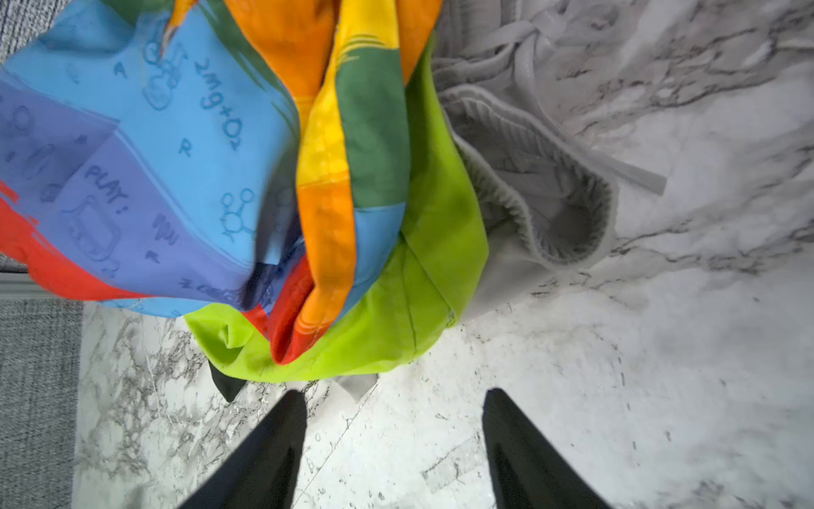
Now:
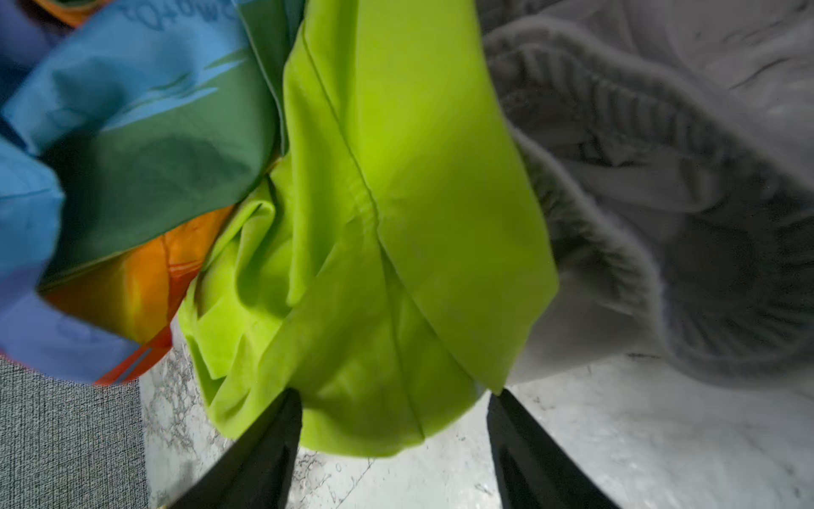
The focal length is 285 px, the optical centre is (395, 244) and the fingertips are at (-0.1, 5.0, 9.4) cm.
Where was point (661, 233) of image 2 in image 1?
[549, 212]
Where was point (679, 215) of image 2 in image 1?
[557, 200]
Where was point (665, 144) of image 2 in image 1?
[537, 155]
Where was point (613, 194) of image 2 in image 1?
[523, 189]
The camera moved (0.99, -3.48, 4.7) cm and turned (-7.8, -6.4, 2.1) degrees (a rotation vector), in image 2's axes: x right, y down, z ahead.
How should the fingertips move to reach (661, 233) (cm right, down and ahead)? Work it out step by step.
Same point in image 1: (549, 212)
Lens distortion: small
Without the rotation = (549, 212) rotated by (7.8, 6.4, -2.1) degrees = (596, 161)
Parallax in y = 161 - 233 = -72 px
Pixels from centre = 161 - 244 = -83 px
Depth = (focal length × move down - pixels from centre × move ahead) / parallax = (285 × (-3.48) - (-83) × 4.7) / (-72) = (-991.8 - (-390.1)) / (-72) = -601.7 / (-72) = 8.4 cm
Right of the camera = (x - centre x) × depth / focal length = (661 - 395) × 8.4 / 285 = 7.8 cm
Down from the camera = (y - centre y) × depth / focal length = (233 - 244) × 8.4 / 285 = -0.3 cm
From the fingertips = (right, down, depth) - fingertips = (7.8, -0.3, 8.4) - (-0.1, 5.0, 9.4) = (7.9, -5.3, -1.0) cm
Would closing now pinch that exact spot? no
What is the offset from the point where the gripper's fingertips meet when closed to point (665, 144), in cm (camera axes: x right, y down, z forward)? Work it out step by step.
Same point in image 1: (537, 155)
Lens distortion: small
Without the rotation = (537, 155) rotated by (7.8, 6.4, -2.1) degrees = (585, 96)
Parallax in x = 585 - 665 = -80 px
Pixels from centre = 585 - 395 = 190 px
Depth = (focal length × move right - pixels from centre × move ahead) / parallax = (285 × 0.99 - 190 × 4.7) / (-80) = (282.15 - 893) / (-80) = -610.85 / (-80) = 7.6 cm
Right of the camera ≈ 7.3 cm
Down from the camera ≈ -2.5 cm
From the fingertips = (right, down, depth) - fingertips = (7.3, -2.5, 7.6) - (-0.1, 5.0, 9.4) = (7.4, -7.5, -1.8) cm
Would closing now pinch that exact spot? no
